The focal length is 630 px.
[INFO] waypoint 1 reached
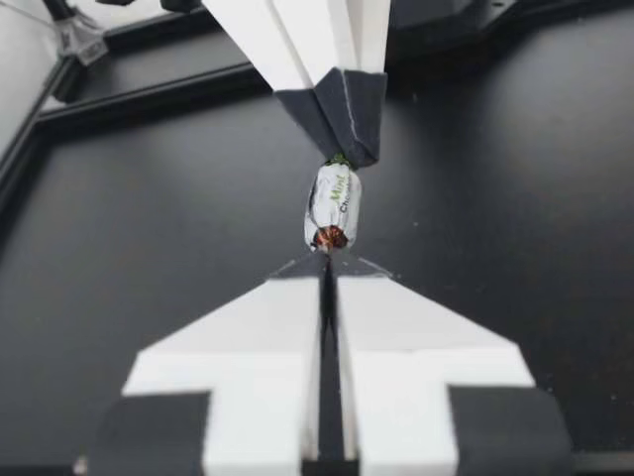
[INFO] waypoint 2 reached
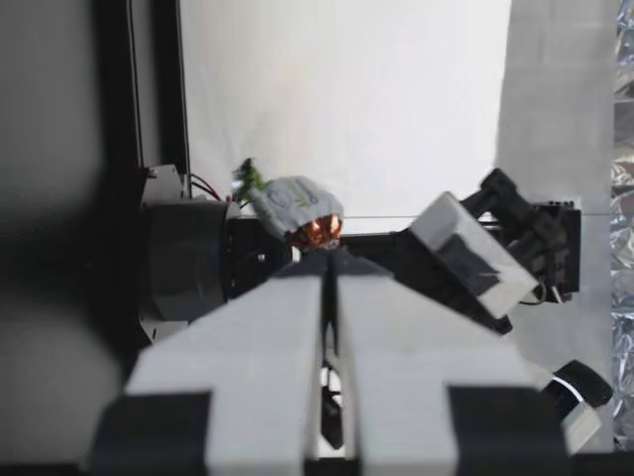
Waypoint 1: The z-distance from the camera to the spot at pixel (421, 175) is 45.6 centimeters.
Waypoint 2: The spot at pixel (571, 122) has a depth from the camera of 111.1 centimeters.
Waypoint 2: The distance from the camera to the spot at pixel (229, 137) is 101.1 centimeters.
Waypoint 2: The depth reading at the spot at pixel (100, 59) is 57.1 centimeters.
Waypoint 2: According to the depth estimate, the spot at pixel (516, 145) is 109.8 centimeters from the camera.
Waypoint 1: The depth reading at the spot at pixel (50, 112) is 66.4 centimeters.
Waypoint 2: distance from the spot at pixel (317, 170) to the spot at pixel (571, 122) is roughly 45.7 centimeters
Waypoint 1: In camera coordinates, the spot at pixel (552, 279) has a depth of 36.2 centimeters.
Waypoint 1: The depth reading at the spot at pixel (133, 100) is 63.9 centimeters.
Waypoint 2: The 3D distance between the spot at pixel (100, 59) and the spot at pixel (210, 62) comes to 40.3 centimeters.
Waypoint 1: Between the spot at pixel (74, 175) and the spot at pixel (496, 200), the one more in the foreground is the spot at pixel (496, 200).
